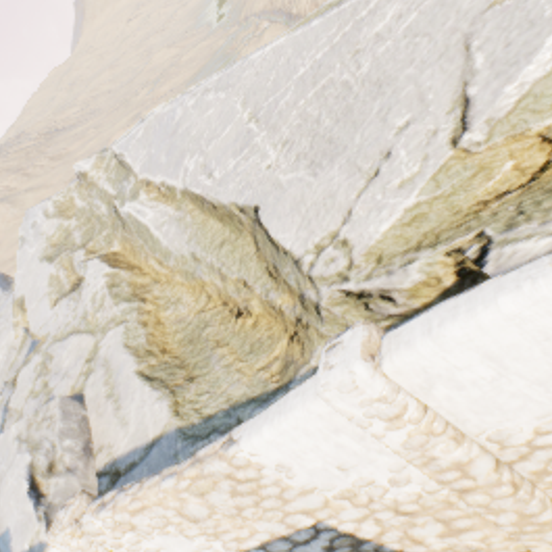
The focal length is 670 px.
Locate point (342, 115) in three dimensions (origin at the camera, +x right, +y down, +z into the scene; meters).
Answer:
(1.01, -2.49, 9.96)

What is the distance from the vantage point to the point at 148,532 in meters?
10.3

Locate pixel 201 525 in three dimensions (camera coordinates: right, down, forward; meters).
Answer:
(-1.03, 3.21, 9.73)

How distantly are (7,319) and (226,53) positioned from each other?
45137mm

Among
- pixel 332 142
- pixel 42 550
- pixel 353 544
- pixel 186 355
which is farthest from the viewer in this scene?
pixel 186 355

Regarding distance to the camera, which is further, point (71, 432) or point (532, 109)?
point (71, 432)

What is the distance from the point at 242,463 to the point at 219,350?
14.1 ft

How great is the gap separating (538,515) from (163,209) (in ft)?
30.5

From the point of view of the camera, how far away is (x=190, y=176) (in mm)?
13341

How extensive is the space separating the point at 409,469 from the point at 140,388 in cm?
659

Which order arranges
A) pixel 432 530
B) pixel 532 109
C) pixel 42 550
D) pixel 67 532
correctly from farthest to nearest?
pixel 42 550 > pixel 67 532 > pixel 432 530 > pixel 532 109

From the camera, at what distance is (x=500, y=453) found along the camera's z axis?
704cm

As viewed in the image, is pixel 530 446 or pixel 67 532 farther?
pixel 67 532

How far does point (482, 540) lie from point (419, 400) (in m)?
2.43

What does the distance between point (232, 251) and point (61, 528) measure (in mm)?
5141

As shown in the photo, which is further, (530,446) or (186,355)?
(186,355)

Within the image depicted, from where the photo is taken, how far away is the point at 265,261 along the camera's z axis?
38.4 feet

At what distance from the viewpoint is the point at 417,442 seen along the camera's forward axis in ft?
22.9

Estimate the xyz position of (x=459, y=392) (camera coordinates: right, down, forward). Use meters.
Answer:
(1.67, 0.99, 6.55)

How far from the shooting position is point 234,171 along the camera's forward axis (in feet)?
39.6

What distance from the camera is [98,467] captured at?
1321 cm

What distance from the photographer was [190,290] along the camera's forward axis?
45.7 ft

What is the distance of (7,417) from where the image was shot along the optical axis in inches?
747
